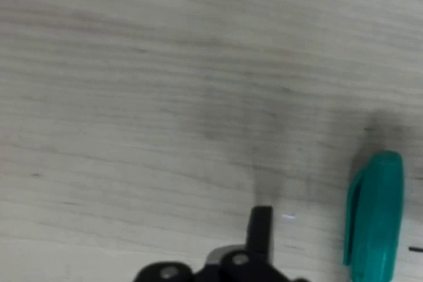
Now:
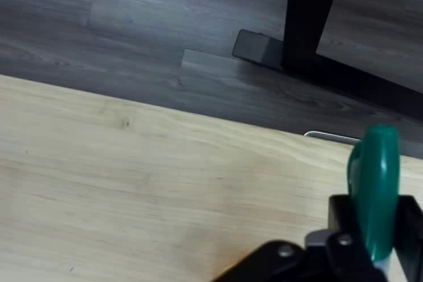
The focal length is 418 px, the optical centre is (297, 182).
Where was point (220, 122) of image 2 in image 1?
out of view
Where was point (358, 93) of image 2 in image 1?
out of view
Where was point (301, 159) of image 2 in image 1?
out of view
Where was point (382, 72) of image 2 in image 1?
out of view
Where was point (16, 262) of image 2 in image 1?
out of view
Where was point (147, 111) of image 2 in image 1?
out of view
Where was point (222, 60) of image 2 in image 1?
out of view
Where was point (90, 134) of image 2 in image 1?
out of view
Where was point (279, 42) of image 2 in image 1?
out of view
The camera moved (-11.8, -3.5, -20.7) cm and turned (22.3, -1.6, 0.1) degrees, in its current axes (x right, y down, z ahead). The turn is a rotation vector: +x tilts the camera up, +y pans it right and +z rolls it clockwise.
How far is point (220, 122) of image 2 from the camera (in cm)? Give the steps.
In image 1: out of view, so can't triangulate
Depth ≈ 35.0 cm
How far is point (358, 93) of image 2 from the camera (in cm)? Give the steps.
In image 1: out of view, so can't triangulate
Depth ≈ 121.9 cm
